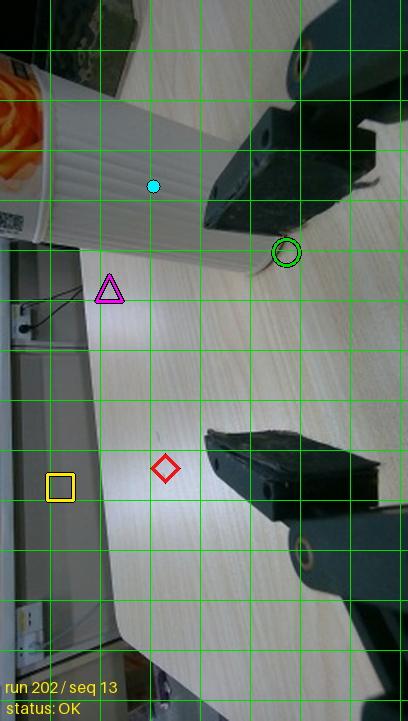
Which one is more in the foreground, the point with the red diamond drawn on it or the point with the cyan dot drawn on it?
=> the point with the cyan dot drawn on it
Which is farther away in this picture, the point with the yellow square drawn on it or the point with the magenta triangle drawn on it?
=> the point with the yellow square drawn on it
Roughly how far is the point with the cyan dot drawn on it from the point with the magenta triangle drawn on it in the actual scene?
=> approximately 0.331 meters
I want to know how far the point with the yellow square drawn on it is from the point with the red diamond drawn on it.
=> approximately 1.255 meters
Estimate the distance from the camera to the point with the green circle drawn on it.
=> approximately 0.198 meters
